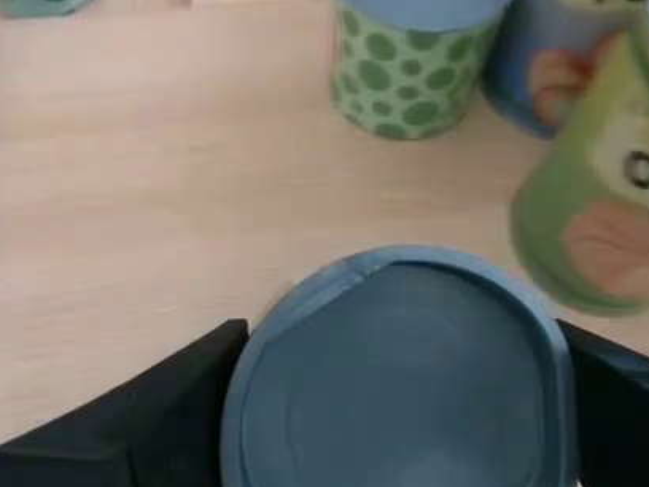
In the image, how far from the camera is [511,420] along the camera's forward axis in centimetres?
10.0

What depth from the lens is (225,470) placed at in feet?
0.284

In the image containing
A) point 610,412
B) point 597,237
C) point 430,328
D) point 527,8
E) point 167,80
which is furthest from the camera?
point 167,80

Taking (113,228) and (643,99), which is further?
(113,228)

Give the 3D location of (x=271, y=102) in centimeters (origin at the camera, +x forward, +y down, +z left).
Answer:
(22.4, -6.1, 2.3)

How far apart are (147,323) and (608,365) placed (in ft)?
0.488

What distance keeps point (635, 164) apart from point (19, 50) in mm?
248

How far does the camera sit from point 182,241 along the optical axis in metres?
0.196

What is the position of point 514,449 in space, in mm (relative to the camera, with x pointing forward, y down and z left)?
(98, 40, -37)

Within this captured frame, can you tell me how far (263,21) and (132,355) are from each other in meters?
0.162

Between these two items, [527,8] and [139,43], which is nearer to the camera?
[527,8]

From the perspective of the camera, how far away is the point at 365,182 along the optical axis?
0.208m

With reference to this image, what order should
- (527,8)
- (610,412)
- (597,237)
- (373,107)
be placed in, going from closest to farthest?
1. (610,412)
2. (597,237)
3. (527,8)
4. (373,107)

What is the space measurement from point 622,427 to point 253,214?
5.93 inches

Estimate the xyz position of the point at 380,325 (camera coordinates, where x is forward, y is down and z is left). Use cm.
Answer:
(10.4, 1.7, -1.2)

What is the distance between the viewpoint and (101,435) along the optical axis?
0.201 ft

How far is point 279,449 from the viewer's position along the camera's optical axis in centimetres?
9.5

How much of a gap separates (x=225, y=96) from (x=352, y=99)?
2.28 inches

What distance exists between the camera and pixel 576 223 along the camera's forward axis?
0.152m

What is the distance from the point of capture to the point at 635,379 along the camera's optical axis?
7.3 centimetres

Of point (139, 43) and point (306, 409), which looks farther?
point (139, 43)

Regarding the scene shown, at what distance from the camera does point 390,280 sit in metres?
0.105

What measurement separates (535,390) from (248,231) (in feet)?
0.412
